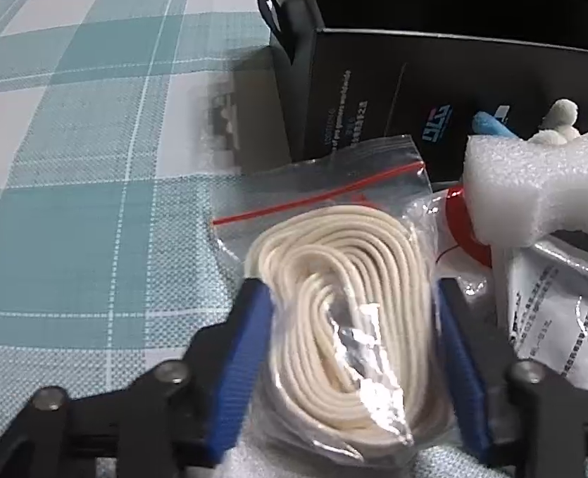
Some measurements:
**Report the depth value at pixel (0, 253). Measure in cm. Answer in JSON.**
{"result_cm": 14.9}

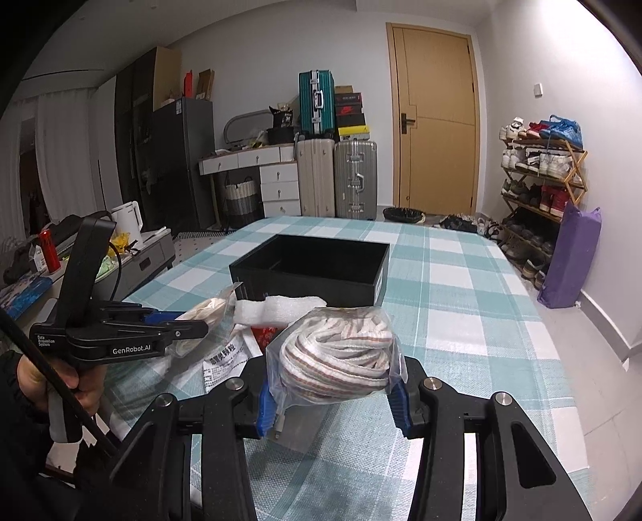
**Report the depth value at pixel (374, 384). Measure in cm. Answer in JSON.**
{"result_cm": 8.6}

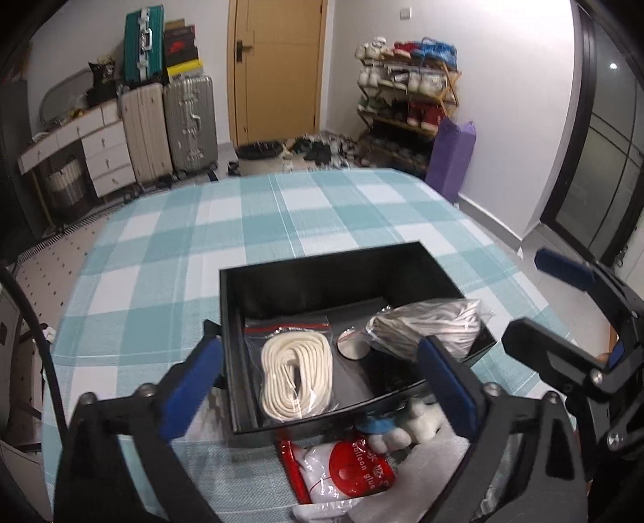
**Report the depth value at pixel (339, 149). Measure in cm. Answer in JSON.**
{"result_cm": 188.6}

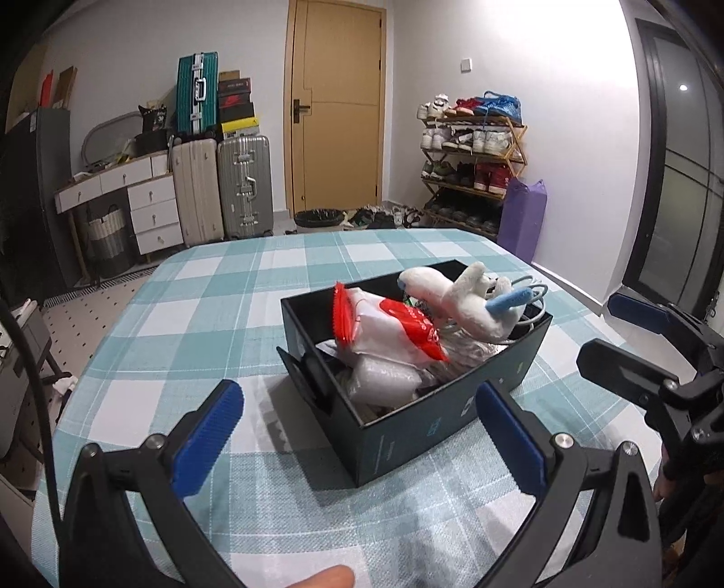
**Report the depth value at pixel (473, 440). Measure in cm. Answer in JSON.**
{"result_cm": 17.5}

